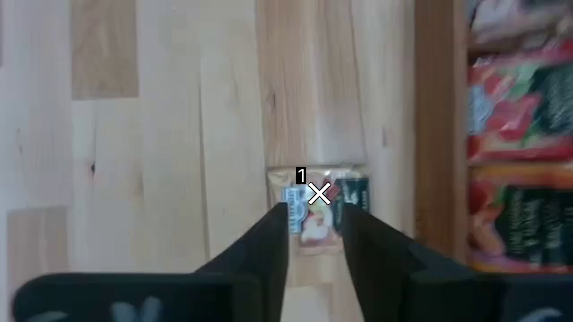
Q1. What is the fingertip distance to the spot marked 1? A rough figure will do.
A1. 10 cm

